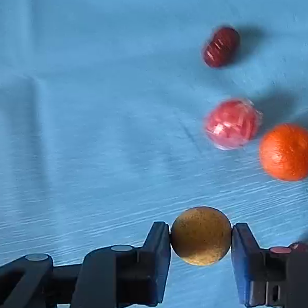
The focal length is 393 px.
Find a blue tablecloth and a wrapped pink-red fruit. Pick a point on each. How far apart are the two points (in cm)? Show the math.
Blue tablecloth: pixel (4, 112), depth ≈ 24.2 cm
Wrapped pink-red fruit: pixel (232, 124), depth ≈ 23.8 cm
Offset in the image plane ≈ 15.3 cm
Depth offset = 24.2 - 23.8 = 0.4 cm
Total distance = √(offset in the image plane² + depth offset²) = √(15.3² + 0.4²) = 15.3 cm
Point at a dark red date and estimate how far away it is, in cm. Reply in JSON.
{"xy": [222, 45], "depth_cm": 26.6}
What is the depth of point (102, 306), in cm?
7.2
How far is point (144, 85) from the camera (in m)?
0.264
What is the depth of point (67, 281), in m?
0.091
